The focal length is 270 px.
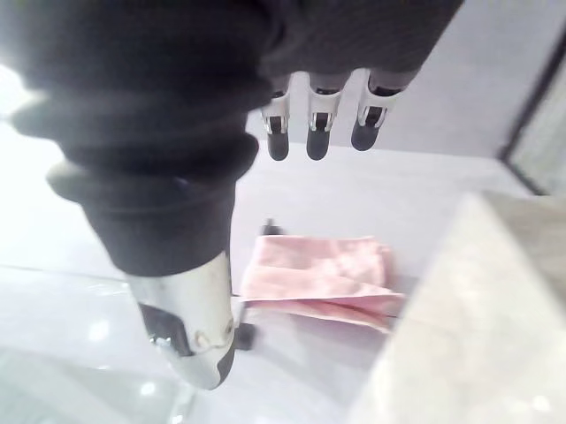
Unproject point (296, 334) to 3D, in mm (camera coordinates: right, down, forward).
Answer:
(47, 257, 605)

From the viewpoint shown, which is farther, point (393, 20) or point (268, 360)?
point (268, 360)

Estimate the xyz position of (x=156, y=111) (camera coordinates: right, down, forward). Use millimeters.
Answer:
(-21, -19, 47)

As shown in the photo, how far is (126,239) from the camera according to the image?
0.060 metres

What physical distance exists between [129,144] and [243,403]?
0.586m

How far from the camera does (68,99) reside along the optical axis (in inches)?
1.79

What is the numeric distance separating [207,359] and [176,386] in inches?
20.93

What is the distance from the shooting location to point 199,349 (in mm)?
110

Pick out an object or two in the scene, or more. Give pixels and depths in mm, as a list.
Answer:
- pink towel (321, 276): 656 mm

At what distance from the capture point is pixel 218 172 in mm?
57

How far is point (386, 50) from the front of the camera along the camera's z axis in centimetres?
6.7

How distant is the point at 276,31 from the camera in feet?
0.170

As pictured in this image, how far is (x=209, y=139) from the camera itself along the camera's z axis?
0.174ft

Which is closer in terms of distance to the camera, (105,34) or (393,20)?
(105,34)

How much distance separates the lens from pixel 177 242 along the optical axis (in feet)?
0.203

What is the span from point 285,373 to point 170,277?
0.543 meters

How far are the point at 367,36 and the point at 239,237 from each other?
0.793 metres

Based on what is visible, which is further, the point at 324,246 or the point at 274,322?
the point at 324,246
